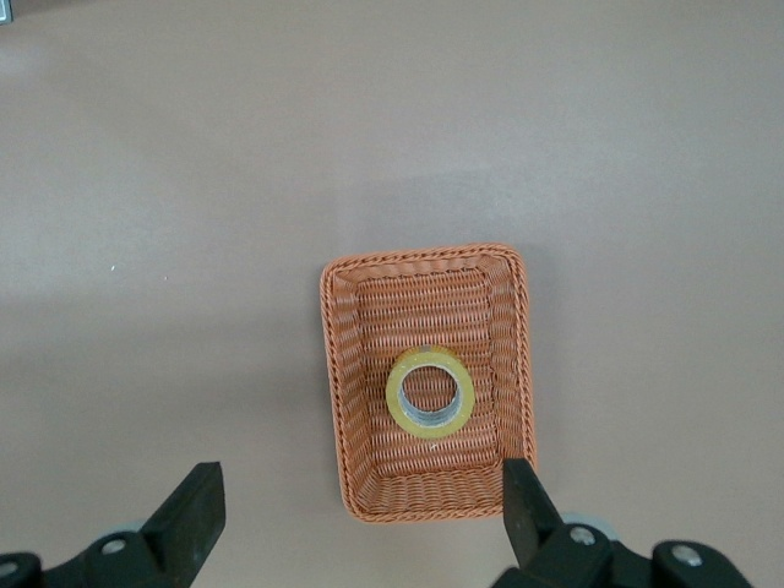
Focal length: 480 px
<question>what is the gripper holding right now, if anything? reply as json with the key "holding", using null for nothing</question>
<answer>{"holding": null}</answer>
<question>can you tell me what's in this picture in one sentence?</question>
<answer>a yellow ring that looks like a roll of tape sits in a reddish-brown woven basket on a plain grey surface, with two black gripper fingers at the bottom edge.</answer>
<question>is the gripper right of the basket at 337,369</question>
<answer>Yes</answer>
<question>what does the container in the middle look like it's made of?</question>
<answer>woven wicker or a wicker-like material</answer>
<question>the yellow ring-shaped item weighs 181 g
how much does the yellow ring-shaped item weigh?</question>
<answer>it weighs 181 g.</answer>
